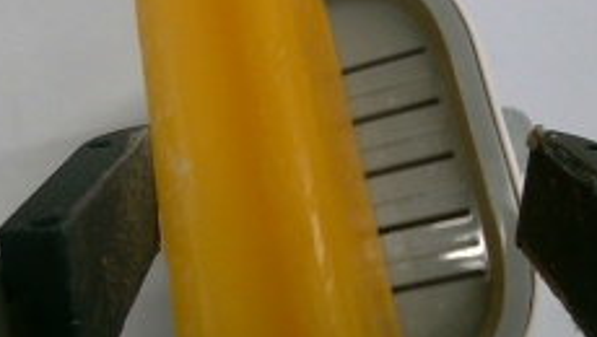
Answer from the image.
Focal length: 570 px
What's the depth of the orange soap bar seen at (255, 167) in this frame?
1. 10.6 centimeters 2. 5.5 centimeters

1

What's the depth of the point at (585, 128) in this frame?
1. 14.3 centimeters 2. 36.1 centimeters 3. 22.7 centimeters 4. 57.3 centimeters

3

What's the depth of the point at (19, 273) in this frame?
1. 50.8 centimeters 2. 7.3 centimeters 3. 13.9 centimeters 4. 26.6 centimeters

2

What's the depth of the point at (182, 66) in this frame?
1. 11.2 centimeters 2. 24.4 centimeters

1

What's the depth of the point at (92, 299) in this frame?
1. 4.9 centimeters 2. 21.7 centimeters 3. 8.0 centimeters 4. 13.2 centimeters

3

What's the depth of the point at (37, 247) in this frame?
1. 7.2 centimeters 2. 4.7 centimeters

1

